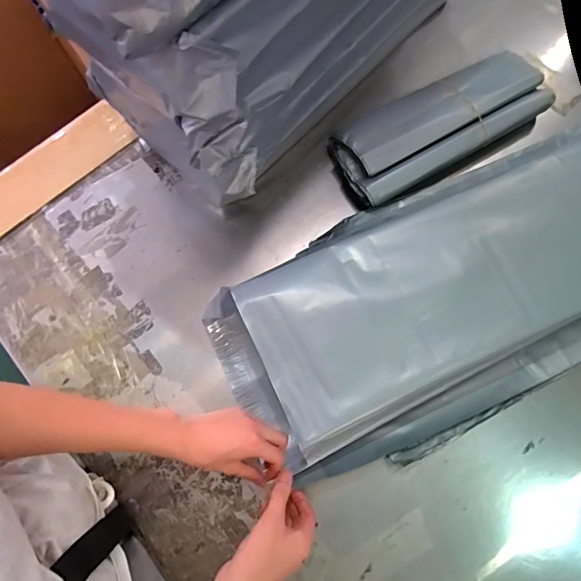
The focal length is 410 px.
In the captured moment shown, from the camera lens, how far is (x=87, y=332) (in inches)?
23.98

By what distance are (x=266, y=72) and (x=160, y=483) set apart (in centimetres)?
54.6

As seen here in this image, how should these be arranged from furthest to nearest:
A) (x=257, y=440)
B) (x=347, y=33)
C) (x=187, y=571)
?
(x=347, y=33) > (x=187, y=571) > (x=257, y=440)

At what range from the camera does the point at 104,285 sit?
2.060ft

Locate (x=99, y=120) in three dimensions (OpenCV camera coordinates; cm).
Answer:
(-33.1, -29.4, 70.1)

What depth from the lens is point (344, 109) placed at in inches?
29.64

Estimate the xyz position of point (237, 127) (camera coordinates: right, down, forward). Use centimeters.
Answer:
(-6.5, -20.0, 49.7)

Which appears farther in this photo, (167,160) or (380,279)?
(167,160)

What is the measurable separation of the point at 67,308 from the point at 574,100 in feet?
3.04

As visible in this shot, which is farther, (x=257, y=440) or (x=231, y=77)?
(x=257, y=440)

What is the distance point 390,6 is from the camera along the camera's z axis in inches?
25.31

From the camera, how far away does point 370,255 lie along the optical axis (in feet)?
1.72

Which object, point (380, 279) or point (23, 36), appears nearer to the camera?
point (380, 279)

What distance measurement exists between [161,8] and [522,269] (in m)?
0.49

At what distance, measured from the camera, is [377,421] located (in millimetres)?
494

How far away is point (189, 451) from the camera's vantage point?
0.43m

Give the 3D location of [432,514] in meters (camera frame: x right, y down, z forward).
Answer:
(0.187, 0.295, 0.534)

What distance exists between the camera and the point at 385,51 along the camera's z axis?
729 mm

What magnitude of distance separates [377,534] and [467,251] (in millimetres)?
390

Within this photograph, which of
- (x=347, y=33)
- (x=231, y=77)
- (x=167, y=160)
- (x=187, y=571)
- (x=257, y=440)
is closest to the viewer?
(x=231, y=77)

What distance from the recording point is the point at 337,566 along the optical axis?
0.53 metres

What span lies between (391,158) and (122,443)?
0.54m

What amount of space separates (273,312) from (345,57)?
1.403 ft
